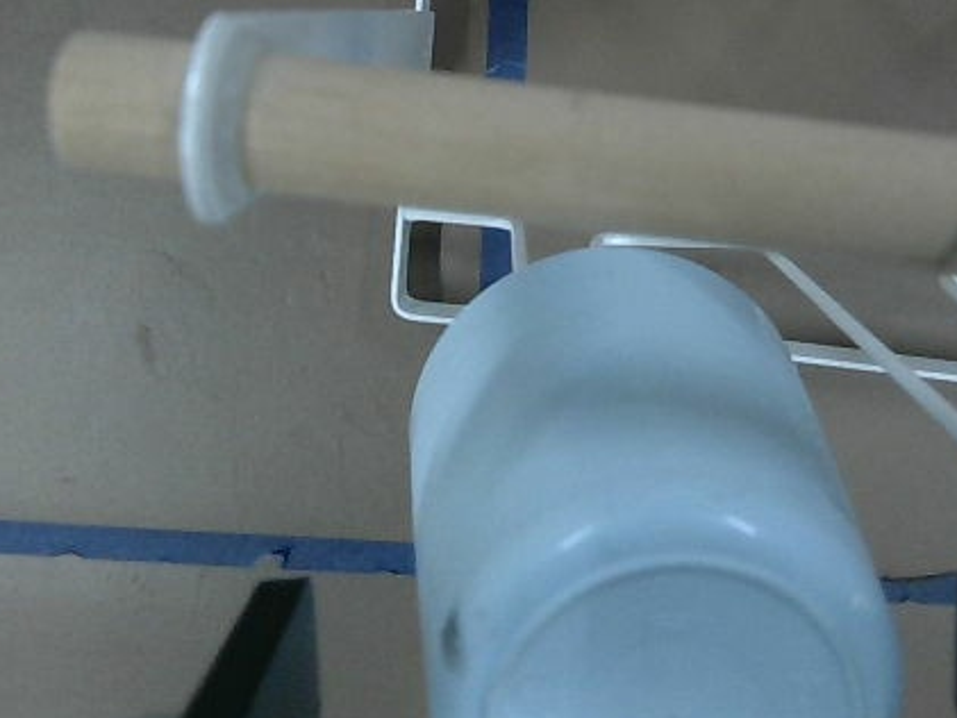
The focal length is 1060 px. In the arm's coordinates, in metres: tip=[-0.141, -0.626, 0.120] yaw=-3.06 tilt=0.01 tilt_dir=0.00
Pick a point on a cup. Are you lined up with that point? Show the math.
Cup: pixel (648, 555)
Spot straight below the gripper: (627, 596)
Error right in the picture ≈ 0.000 m
Error up in the picture ≈ 0.024 m
Picture right, in the arm's axes = (cos(yaw), sin(yaw)) = (cos(-3.06), sin(-3.06)) = (-0.997, -0.082)
Picture up, in the arm's axes = (-sin(yaw), cos(yaw)) = (0.082, -0.997)
Move = error right · picture right + error up · picture up = 0.000 · (-0.997, -0.082) + 0.024 · (0.082, -0.997) = (0.002, -0.024) m
Goal = tip + move = (-0.141, -0.626) + (0.002, -0.024) = (-0.139, -0.650) m
Distance to move = √(0.002² + (-0.024)²) = 0.024 m
Lined up (within 0.02 m)? 0.024 ≥ 0.02, so no
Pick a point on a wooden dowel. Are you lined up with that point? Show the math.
Wooden dowel: pixel (726, 160)
Spot straight below the gripper: (627, 596)
Error right in the picture ≈ 0.007 m
Error up in the picture ≈ 0.070 m
Picture right, in the arm's axes = (cos(yaw), sin(yaw)) = (cos(-3.06), sin(-3.06)) = (-0.997, -0.082)
Picture up, in the arm's axes = (-sin(yaw), cos(yaw)) = (0.082, -0.997)
Move = error right · picture right + error up · picture up = 0.007 · (-0.997, -0.082) + 0.070 · (0.082, -0.997) = (-0.001, -0.070) m
Goal = tip + move = (-0.141, -0.626) + (-0.001, -0.070) = (-0.142, -0.696) m
Distance to move = √((-0.001)² + (-0.070)²) = 0.070 m
Lined up (within 0.02 m)? 0.070 ≥ 0.02, so no
